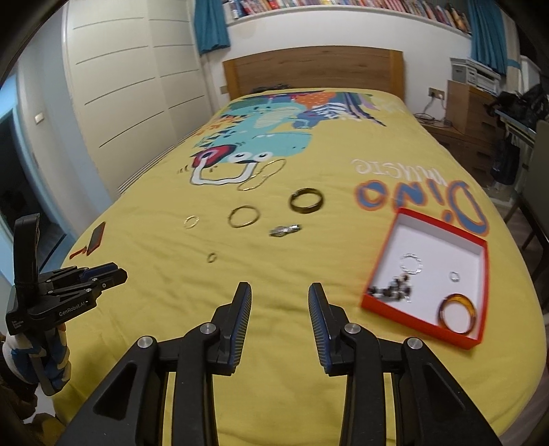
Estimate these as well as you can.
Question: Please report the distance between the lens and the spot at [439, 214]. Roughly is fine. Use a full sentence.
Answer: In this image, the depth of the spot at [439, 214] is roughly 354 mm.

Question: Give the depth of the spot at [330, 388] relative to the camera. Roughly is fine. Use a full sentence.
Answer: Along the camera's viewing axis, the spot at [330, 388] is 194 mm out.

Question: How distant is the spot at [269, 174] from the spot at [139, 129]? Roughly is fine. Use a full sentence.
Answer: The 3D distance between the spot at [139, 129] and the spot at [269, 174] comes to 1172 mm.

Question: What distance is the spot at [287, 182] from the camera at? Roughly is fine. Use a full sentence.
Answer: The spot at [287, 182] appears at a camera distance of 519 mm.

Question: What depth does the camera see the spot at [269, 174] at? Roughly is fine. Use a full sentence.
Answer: The camera is separated from the spot at [269, 174] by 561 mm.

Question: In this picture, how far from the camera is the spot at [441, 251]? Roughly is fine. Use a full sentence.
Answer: The distance between the camera and the spot at [441, 251] comes out to 303 mm.

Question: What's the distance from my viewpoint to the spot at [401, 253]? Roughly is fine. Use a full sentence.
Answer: From where the picture was taken, the spot at [401, 253] is about 322 mm away.

